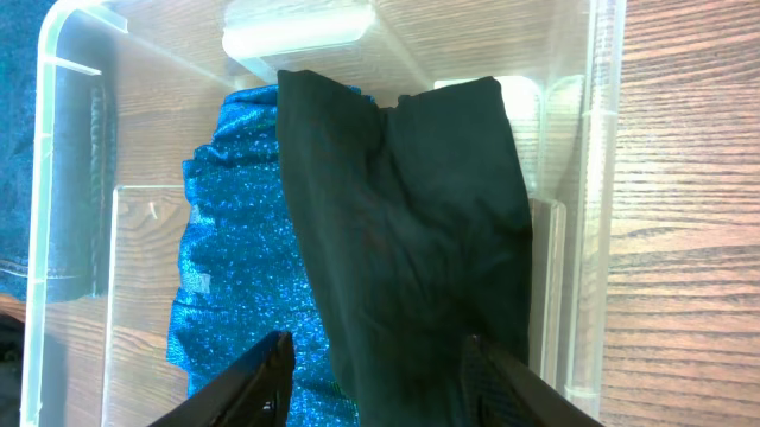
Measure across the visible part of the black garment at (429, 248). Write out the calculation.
Physical size ≈ 12.0 cm
Endpoints: (301, 248), (530, 248)
Size in the image = 530 − 301 = 229 px
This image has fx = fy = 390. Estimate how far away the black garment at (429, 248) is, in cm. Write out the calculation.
Distance from the camera = focal length × physical size ÷ size in the image = 390 × 12.0 ÷ 229 = 20.4 cm
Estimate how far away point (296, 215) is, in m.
0.210
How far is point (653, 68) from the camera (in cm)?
21.8
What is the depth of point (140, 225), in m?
0.372
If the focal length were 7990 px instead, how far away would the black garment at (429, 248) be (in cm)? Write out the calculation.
Distance from the camera = focal length × physical size ÷ size in the image = 7990 × 12.0 ÷ 229 = 418.7 cm
